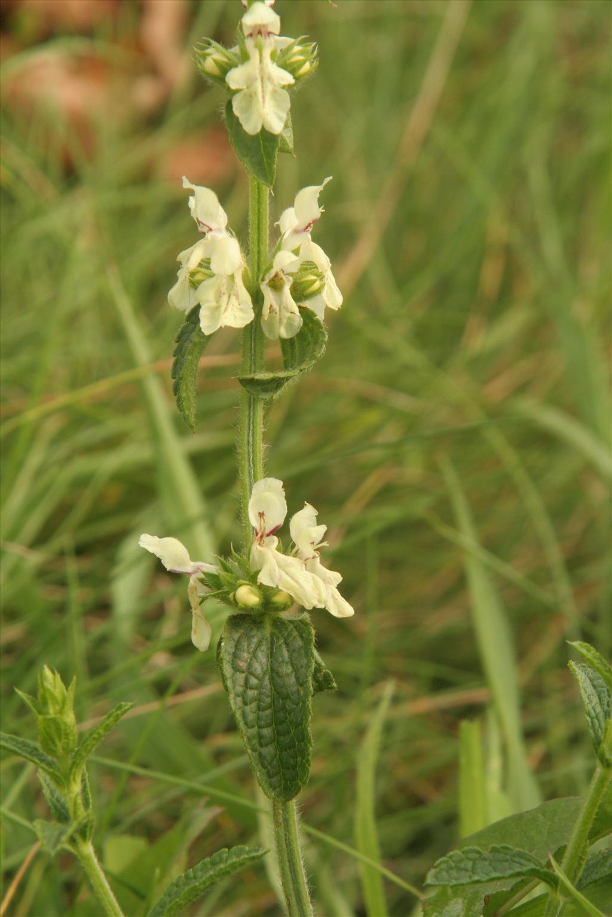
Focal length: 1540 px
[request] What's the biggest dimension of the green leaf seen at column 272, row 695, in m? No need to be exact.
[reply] 0.03
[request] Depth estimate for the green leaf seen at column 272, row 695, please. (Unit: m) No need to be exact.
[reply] 0.24
